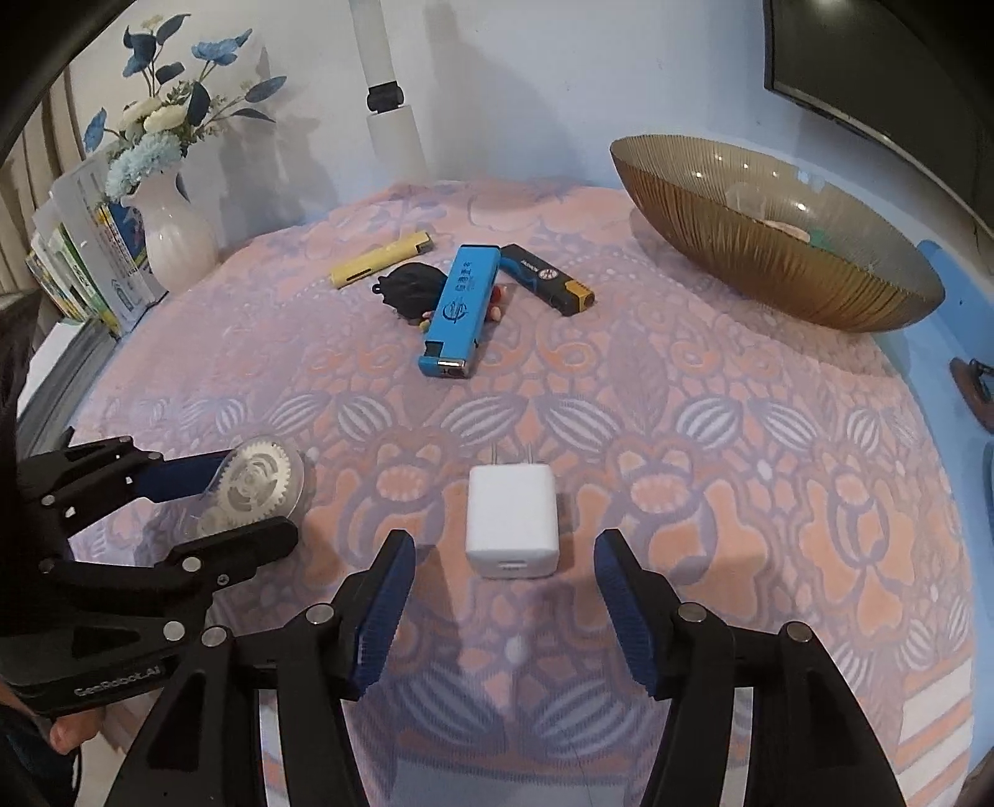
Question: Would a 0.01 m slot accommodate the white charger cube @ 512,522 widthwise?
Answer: No

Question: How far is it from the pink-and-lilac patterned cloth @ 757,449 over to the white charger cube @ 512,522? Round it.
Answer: 0.11 m

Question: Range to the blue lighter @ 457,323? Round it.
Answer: 0.18 m

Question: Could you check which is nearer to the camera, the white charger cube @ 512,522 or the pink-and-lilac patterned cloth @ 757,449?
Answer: The white charger cube

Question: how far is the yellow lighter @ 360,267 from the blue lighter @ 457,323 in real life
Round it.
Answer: 0.13 m

